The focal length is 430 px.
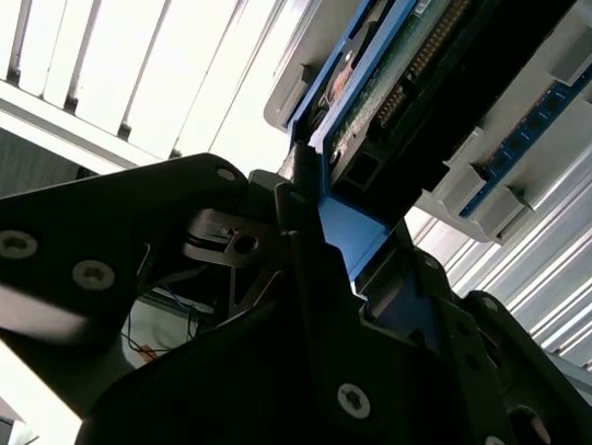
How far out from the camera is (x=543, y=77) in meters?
0.275

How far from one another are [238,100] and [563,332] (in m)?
0.363

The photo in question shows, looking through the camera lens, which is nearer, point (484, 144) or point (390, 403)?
point (390, 403)

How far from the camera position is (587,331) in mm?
397

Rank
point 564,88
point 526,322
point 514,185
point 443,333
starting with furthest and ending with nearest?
point 526,322 → point 514,185 → point 564,88 → point 443,333

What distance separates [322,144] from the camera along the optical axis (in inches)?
6.01

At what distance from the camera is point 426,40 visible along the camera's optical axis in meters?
0.104

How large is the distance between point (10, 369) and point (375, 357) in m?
0.058

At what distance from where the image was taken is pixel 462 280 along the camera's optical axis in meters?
0.374

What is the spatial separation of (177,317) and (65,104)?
1146 millimetres

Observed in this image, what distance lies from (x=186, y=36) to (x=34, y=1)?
97mm

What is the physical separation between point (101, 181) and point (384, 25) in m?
0.103

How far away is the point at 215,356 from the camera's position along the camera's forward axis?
0.070 metres

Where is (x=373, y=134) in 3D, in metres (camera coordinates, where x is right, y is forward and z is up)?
(0.021, 0.116, 0.024)

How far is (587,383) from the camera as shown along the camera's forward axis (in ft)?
1.420

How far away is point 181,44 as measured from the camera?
0.940 feet

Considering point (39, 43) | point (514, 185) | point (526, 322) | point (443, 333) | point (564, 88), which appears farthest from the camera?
point (526, 322)

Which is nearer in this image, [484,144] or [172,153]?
[484,144]

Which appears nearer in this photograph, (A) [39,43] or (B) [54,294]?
(B) [54,294]

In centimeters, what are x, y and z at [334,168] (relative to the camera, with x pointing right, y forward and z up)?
(1.2, 13.3, 1.7)

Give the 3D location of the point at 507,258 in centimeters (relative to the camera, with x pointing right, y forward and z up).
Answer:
(17.9, 36.0, -3.0)

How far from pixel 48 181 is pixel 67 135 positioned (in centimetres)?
111.8

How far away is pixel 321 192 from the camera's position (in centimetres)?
12.5
